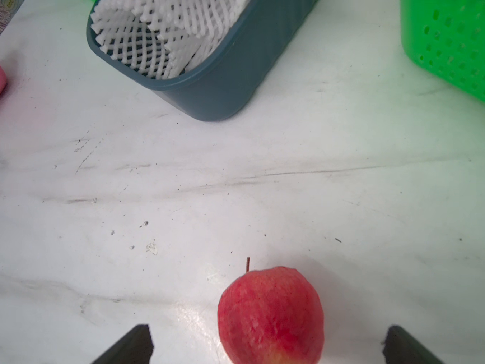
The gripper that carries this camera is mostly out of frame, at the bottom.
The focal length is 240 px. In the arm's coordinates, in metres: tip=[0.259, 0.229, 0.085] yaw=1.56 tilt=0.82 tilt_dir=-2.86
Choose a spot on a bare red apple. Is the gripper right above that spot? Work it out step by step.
Bare red apple: at (269, 307)
Where the gripper would land: (281, 336)
Offset right in the picture: about -0.006 m
Offset up in the picture: about 0.011 m
Picture right, in the arm's axes = (cos(yaw), sin(yaw)) = (cos(1.56), sin(1.56)) = (0.011, 1.000)
Picture up, in the arm's axes = (-sin(yaw), cos(yaw)) = (-1.000, 0.011)
Move = offset right * picture right + offset up * picture up = -0.006 * (0.011, 1.000) + 0.011 * (-1.000, 0.011) = (-0.011, -0.006) m
Goal = tip + move = (0.259, 0.229) + (-0.011, -0.006) = (0.248, 0.223) m
Length of the move = sqrt((-0.011)^2 + (-0.006)^2) = 0.013 m
Lined up (within 0.02 m)? 0.013 < 0.02, so yes
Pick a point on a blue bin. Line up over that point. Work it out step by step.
Blue bin: at (214, 90)
Where the gripper would land: (281, 336)
Offset right in the picture: about -0.052 m
Offset up in the picture: about 0.150 m
Picture right, in the arm's axes = (cos(yaw), sin(yaw)) = (cos(1.56), sin(1.56)) = (0.011, 1.000)
Picture up, in the arm's axes = (-sin(yaw), cos(yaw)) = (-1.000, 0.011)
Move = offset right * picture right + offset up * picture up = -0.052 * (0.011, 1.000) + 0.150 * (-1.000, 0.011) = (-0.151, -0.050) m
Goal = tip + move = (0.259, 0.229) + (-0.151, -0.050) = (0.108, 0.179) m
Length of the move = sqrt((-0.151)^2 + (-0.050)^2) = 0.159 m
Lined up to begin with (within 0.02 m)? 0.159 >= 0.02, so no
